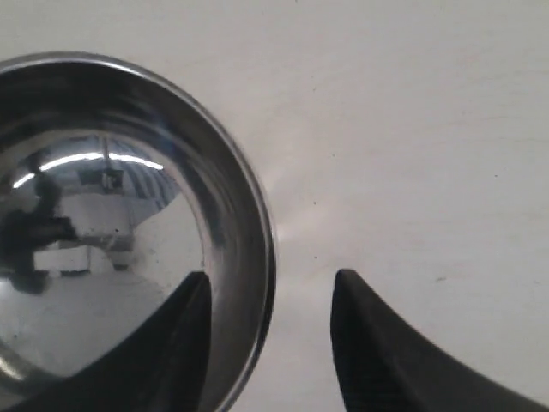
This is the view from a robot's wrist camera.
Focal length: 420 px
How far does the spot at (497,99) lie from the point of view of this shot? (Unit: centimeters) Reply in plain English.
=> Looking through the camera, the spot at (497,99) is about 18 cm away.
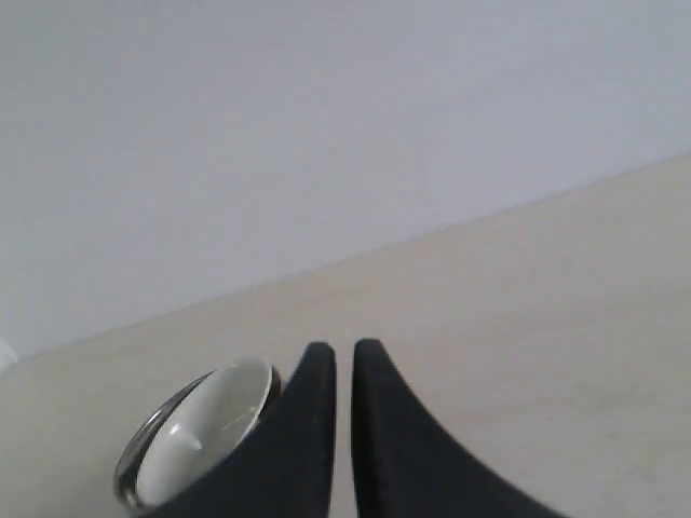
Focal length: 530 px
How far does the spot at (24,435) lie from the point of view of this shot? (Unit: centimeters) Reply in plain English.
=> Looking through the camera, the spot at (24,435) is about 73 cm away.
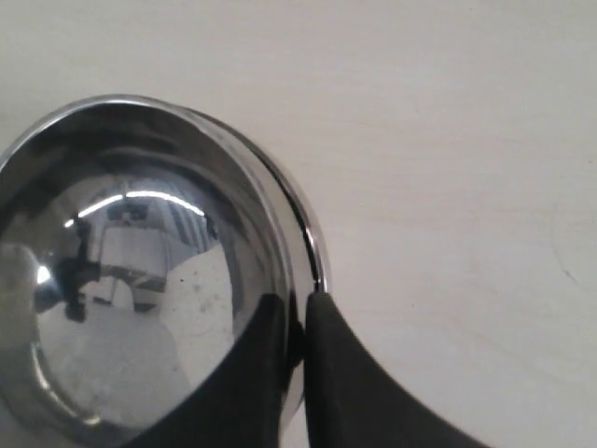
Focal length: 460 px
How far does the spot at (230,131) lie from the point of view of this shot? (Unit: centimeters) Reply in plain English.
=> Looking through the camera, the spot at (230,131) is about 22 cm away.
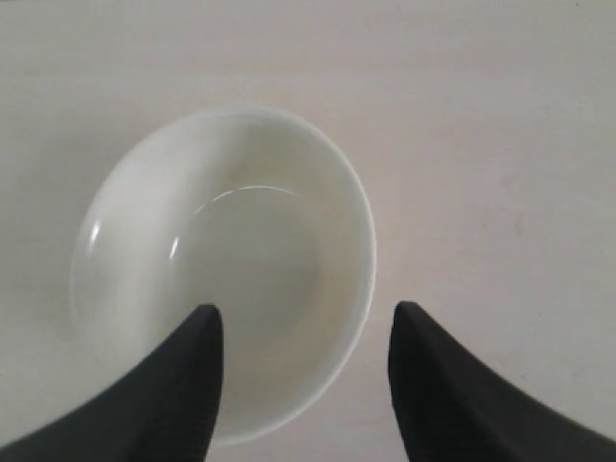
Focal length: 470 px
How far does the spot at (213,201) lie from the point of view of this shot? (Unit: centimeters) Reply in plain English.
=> Looking through the camera, the spot at (213,201) is about 24 cm away.
